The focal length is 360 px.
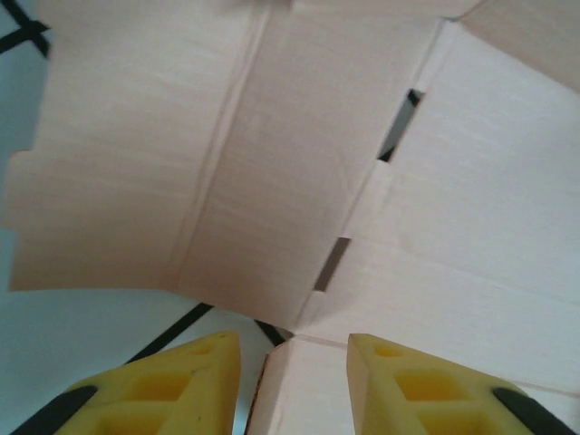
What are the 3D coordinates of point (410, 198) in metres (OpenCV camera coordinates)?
(0.038, -0.007, 0.111)

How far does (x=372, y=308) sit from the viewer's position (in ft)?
0.40

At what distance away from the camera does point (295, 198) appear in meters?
0.10

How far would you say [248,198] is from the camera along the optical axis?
10.2 centimetres

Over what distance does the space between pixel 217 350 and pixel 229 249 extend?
0.03m

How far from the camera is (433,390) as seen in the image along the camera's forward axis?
0.07m

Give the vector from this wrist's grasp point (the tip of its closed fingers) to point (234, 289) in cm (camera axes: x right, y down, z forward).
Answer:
(-1.8, -1.2, 1.8)

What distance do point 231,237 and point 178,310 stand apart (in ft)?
0.11

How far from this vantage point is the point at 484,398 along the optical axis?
0.06 metres

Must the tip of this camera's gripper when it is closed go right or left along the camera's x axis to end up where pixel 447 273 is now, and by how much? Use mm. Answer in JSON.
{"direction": "right", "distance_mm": 54}

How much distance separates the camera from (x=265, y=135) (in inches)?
3.84

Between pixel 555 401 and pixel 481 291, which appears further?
pixel 555 401

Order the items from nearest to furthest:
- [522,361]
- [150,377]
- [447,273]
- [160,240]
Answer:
[150,377]
[160,240]
[447,273]
[522,361]

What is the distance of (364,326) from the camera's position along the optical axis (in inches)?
4.86

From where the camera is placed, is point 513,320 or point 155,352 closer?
point 155,352

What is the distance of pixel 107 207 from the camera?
9.3 cm

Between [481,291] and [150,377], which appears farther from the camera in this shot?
[481,291]

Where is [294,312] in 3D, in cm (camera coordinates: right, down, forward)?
(0.2, 3.1, 11.8)

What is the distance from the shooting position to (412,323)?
12.8 cm

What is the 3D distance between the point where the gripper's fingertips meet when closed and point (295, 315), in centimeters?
2.5

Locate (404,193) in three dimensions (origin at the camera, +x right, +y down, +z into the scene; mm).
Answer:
(36, -8, 110)

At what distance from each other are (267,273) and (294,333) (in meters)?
0.03

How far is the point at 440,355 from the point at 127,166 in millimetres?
126

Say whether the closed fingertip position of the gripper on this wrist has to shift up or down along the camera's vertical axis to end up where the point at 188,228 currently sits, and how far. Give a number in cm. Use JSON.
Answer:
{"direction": "up", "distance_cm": 3.2}

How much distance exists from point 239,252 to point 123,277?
0.04 m

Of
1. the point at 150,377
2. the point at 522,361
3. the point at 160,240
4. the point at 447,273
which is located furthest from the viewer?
the point at 522,361

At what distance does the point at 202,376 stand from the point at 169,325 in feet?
0.17
